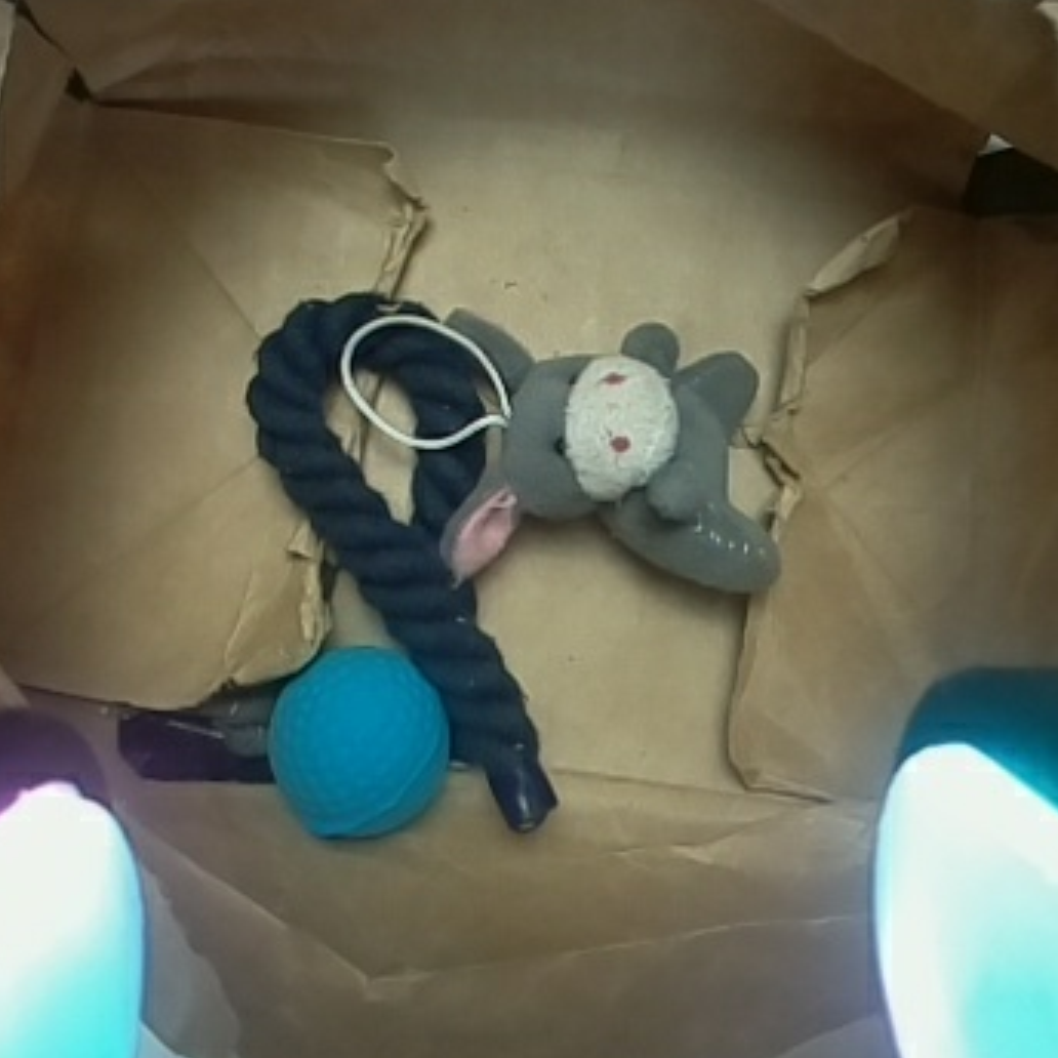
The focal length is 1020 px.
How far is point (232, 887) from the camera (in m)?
0.195
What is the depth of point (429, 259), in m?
0.264
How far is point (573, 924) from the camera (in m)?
0.198
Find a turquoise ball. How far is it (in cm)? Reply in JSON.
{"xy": [358, 742], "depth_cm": 21.1}
